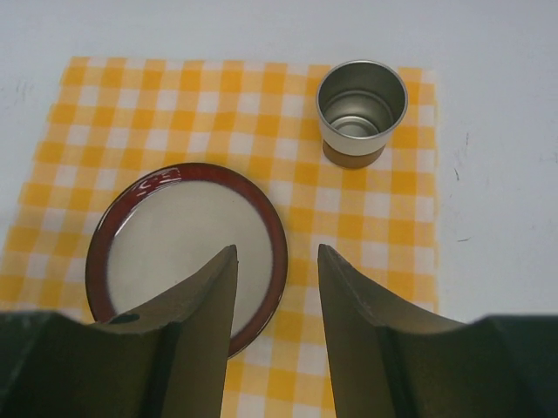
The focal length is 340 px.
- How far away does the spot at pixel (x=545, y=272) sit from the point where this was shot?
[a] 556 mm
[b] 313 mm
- [b] 313 mm
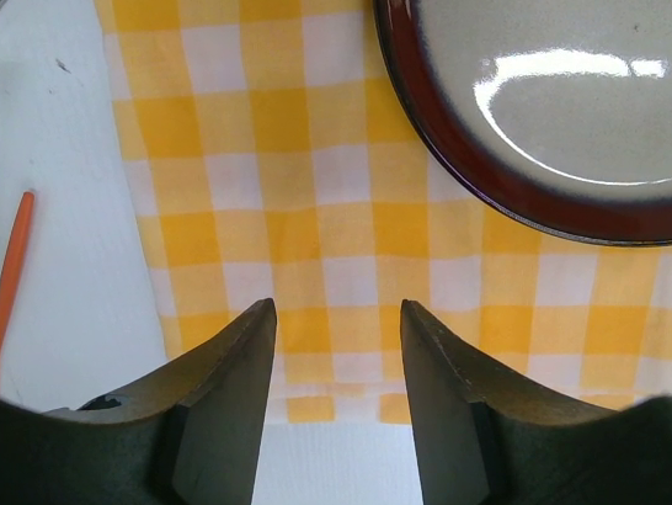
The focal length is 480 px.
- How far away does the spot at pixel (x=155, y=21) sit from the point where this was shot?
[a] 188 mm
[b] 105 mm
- [a] 188 mm
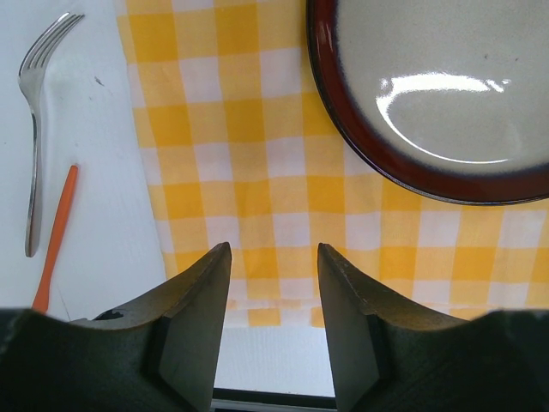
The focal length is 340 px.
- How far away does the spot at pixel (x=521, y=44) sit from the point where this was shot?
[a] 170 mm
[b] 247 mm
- [a] 170 mm
